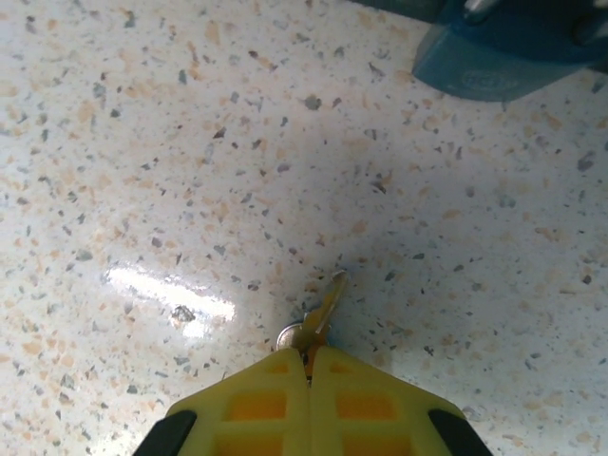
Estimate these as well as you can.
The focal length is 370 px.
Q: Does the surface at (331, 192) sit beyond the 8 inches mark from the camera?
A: No.
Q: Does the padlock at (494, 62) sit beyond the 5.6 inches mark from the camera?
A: No.
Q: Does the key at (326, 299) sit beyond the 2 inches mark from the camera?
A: Yes.
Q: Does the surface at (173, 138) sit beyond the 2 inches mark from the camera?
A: Yes.
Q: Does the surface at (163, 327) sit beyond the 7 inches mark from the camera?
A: No.
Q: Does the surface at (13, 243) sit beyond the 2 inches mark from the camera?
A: Yes.
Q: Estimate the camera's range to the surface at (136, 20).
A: Approx. 3.3 inches.
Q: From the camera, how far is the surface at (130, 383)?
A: Approx. 4.0 inches.
